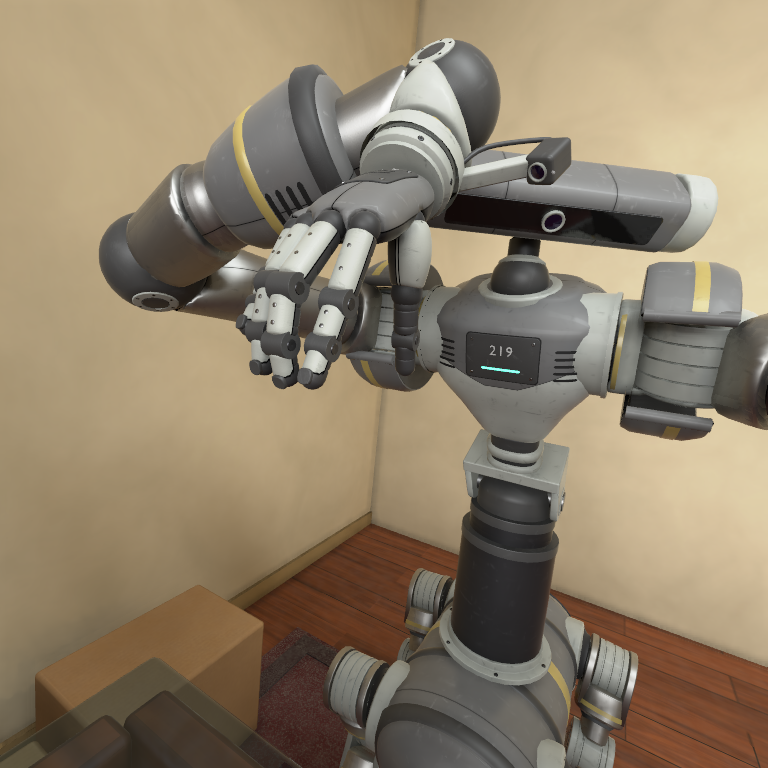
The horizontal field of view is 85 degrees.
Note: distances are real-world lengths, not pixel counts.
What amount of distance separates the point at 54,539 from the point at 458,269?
1.829 metres

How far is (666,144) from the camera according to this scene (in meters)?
1.626

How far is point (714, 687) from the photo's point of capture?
1459 millimetres

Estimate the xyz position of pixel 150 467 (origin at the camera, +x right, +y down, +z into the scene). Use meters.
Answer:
(-0.672, 0.240, 1.210)

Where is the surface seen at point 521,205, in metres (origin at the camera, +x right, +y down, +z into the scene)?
(0.143, -0.185, 0.437)

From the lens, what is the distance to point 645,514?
174.4cm

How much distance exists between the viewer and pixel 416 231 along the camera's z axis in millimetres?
224

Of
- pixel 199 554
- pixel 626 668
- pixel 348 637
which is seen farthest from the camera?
pixel 348 637

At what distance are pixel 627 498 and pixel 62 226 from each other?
2.107 meters

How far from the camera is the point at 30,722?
1037mm

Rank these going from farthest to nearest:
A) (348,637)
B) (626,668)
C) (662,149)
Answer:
(662,149), (348,637), (626,668)

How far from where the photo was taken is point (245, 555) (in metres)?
1.599

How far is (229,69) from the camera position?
4.062 feet

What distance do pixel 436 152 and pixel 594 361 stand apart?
0.324 metres

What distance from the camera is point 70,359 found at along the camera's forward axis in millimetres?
994

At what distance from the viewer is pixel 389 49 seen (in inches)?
75.33

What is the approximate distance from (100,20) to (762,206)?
2073mm

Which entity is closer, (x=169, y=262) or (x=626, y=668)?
(x=169, y=262)

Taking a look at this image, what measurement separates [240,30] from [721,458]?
7.232 ft

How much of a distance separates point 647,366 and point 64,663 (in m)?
1.256

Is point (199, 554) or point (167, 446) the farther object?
point (199, 554)

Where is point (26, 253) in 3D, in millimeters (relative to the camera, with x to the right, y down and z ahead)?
(-760, -277, 893)
